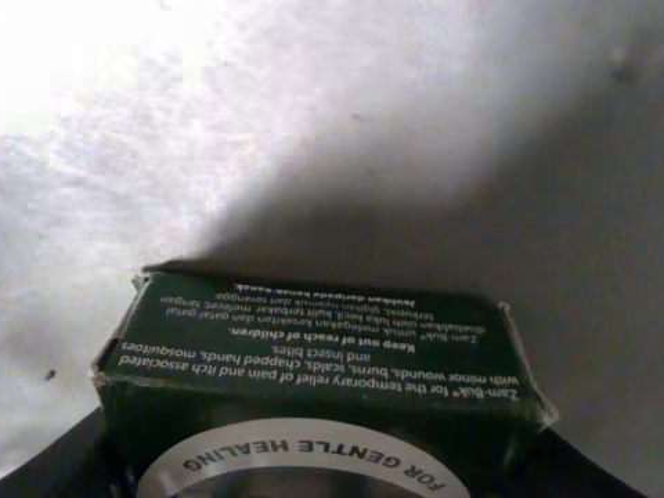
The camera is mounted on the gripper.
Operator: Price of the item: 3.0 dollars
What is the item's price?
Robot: 3.0 dollars
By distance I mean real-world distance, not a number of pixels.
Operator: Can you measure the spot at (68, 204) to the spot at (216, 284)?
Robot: 26 mm
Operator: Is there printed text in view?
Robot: Yes, there is printed text in view.
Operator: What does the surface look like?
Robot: It is a plain, pale grey surface with a dark shadow across part of it.
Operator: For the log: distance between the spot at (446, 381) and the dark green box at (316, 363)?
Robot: 19 mm
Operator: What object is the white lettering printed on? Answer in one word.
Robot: Box
